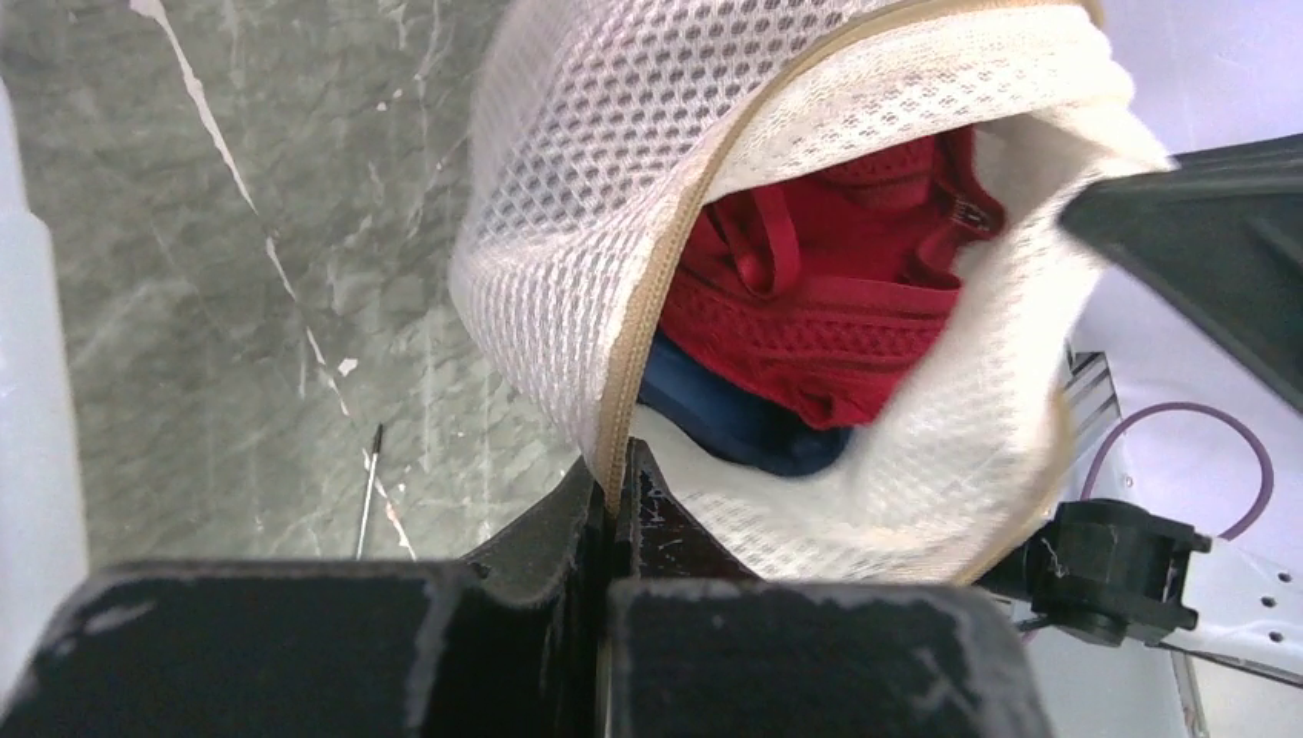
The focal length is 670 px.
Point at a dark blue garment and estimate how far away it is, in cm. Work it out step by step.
Location: (738, 434)
Endpoints: (718, 457), (750, 394)
Size in pixels = √((750 - 718)² + (457 - 394)²) = 71 px
Physical size ≈ 2.0 cm
Distance = focal length · physical size / size in pixels = 670 · 2.0 / 71 = 18.9 cm
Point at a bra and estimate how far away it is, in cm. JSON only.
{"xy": [830, 308], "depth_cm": 17.6}
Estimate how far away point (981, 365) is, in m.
0.17
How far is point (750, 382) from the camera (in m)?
0.18
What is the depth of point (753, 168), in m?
0.14
